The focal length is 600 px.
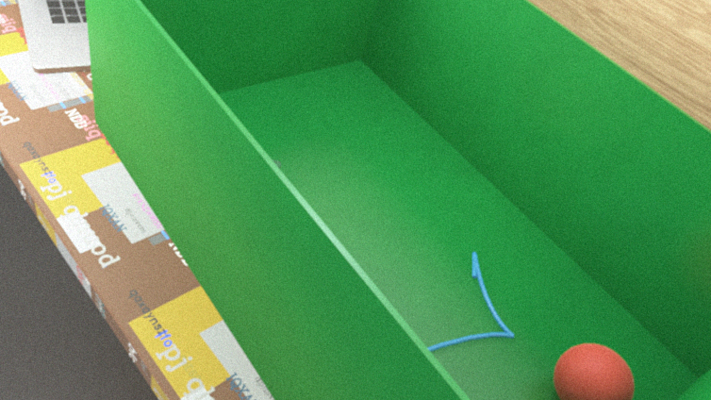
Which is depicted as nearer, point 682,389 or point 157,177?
point 157,177

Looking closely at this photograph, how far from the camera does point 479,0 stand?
0.71 metres

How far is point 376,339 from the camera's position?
354mm

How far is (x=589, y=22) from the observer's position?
2.754 feet

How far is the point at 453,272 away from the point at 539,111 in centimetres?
20.8

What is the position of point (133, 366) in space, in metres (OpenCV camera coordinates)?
(-0.457, 0.343, 1.229)

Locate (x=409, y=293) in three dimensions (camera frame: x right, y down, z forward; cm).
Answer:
(5.6, 9.7, 62.5)

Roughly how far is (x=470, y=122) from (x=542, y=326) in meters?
0.28

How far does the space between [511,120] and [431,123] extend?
134 mm

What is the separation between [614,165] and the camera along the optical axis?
2.105ft

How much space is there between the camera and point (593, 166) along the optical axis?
66.1 cm

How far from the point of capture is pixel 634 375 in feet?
2.05

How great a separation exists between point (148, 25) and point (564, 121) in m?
0.44

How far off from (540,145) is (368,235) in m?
0.23

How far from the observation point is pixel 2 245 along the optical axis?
134.4 cm

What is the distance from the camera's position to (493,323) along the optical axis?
62.6 cm

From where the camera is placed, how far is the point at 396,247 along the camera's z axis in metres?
0.67

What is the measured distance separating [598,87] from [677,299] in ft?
0.77

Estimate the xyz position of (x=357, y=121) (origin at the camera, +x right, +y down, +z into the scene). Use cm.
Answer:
(0.3, -10.4, 80.4)
